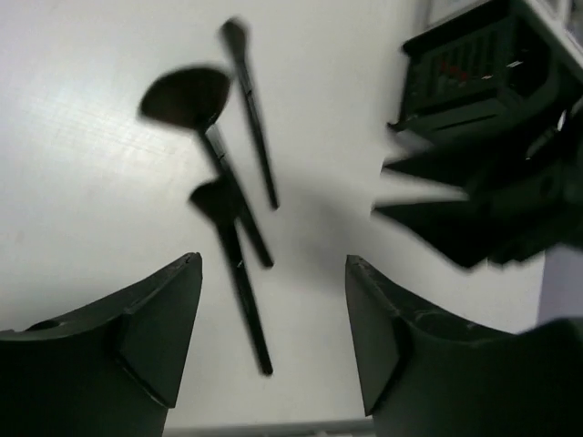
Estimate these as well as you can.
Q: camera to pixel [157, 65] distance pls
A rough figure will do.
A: Its depth is about 29cm.
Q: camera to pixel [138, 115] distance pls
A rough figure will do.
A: Its depth is about 28cm.
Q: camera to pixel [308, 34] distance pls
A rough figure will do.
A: Its depth is about 36cm.
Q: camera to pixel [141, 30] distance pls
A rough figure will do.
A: Its depth is about 28cm.
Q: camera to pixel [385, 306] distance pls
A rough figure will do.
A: Its depth is about 9cm.
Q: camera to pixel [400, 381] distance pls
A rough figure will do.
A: Its depth is about 8cm.
